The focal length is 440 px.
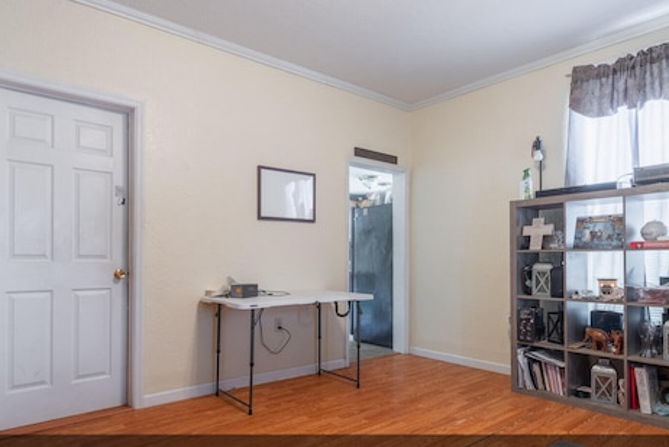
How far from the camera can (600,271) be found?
330 cm

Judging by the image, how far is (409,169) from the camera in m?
4.70

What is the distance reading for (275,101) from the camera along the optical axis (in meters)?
3.62

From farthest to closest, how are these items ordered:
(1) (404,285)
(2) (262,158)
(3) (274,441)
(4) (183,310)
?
1. (1) (404,285)
2. (2) (262,158)
3. (4) (183,310)
4. (3) (274,441)

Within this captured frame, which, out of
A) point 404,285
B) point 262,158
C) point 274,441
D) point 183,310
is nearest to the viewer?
point 274,441

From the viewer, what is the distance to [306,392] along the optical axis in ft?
10.4

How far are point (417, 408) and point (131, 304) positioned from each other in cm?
202

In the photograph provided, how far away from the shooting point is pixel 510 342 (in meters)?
3.67

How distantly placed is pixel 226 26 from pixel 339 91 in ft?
4.24

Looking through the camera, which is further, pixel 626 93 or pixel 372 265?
pixel 372 265

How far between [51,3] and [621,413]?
14.1 ft

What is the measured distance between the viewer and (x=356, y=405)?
2.91m

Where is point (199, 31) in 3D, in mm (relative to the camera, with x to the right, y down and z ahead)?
(-971, -1362, 3149)

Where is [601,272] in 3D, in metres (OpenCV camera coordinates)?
(1.91, 0.36, 3.30)

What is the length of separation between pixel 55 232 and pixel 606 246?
353 centimetres

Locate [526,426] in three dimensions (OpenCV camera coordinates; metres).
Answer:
(1.14, 1.22, 2.65)

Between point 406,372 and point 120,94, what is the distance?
10.2 ft

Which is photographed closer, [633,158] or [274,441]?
[274,441]

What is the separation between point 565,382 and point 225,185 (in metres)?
2.79

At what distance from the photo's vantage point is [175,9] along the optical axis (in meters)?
2.87

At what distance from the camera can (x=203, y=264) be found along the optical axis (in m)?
3.10

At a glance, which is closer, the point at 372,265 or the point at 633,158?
the point at 633,158

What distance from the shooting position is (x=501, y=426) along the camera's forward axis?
8.66ft
